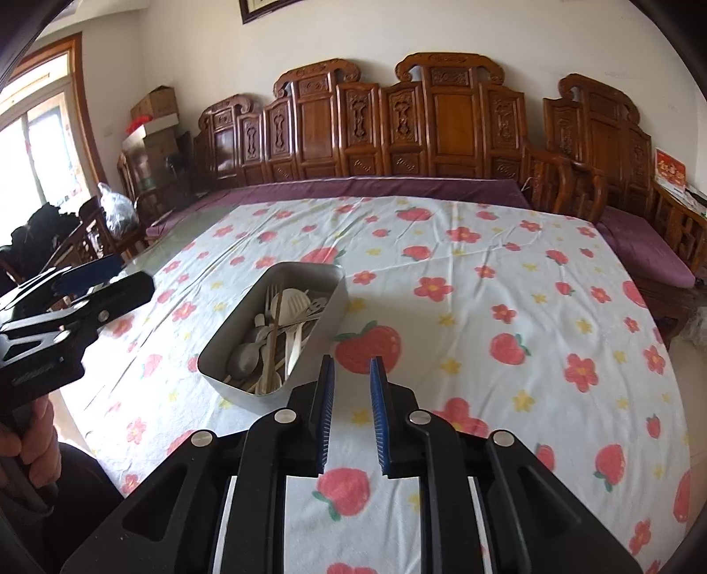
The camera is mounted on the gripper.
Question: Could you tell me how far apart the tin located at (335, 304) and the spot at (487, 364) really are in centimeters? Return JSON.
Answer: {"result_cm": 19.4}

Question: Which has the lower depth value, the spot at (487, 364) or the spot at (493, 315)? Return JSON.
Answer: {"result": "spot at (487, 364)"}

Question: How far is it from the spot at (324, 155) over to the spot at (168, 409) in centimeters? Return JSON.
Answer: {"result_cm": 137.0}

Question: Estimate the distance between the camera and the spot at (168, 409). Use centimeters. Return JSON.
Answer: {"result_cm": 27.6}

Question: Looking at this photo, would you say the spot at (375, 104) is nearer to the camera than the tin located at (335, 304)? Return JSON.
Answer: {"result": false}

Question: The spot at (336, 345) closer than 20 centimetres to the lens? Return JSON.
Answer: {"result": false}

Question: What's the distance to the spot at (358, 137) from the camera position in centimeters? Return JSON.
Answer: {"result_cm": 119.6}

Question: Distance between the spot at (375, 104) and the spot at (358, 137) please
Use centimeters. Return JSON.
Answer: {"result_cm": 19.9}

